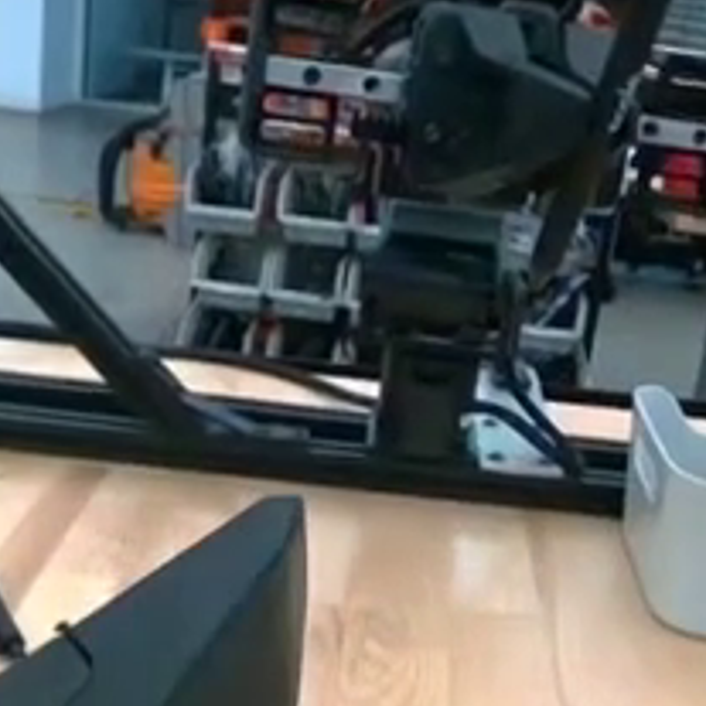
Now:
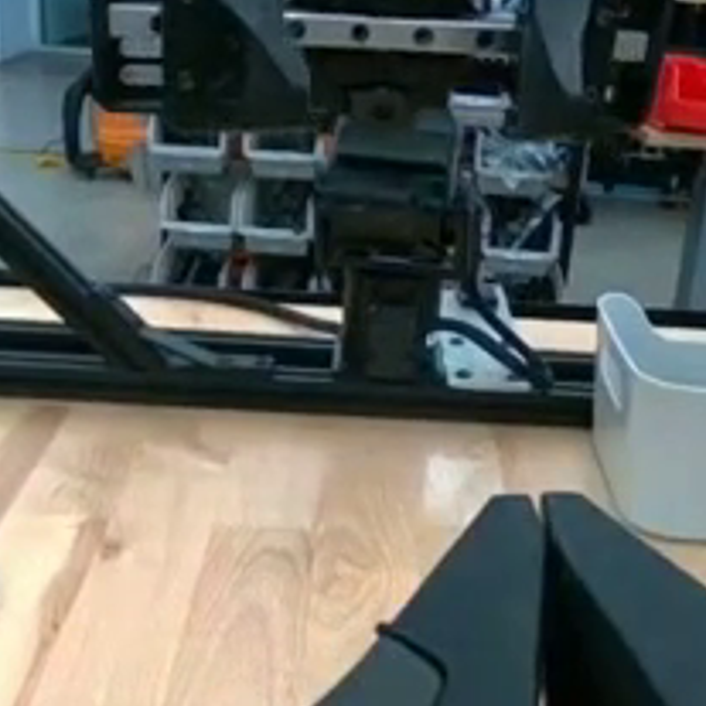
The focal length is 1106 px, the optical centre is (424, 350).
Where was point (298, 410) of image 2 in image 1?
[331, 484]
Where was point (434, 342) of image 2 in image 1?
[469, 423]
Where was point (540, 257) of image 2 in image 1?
[565, 335]
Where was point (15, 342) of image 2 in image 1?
[58, 401]
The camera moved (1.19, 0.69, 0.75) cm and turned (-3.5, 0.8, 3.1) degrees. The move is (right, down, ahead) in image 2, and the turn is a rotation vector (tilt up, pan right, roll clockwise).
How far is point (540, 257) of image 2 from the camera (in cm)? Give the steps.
Same point in image 1: (565, 335)
Lens distortion: small
Corrected for the turn = (565, 335) rotated by (3.5, -0.8, -3.1) degrees = (547, 260)
Disparity in x = 547 - 540 = 7 px, too small to triangulate
Estimated depth ≈ 231.9 cm
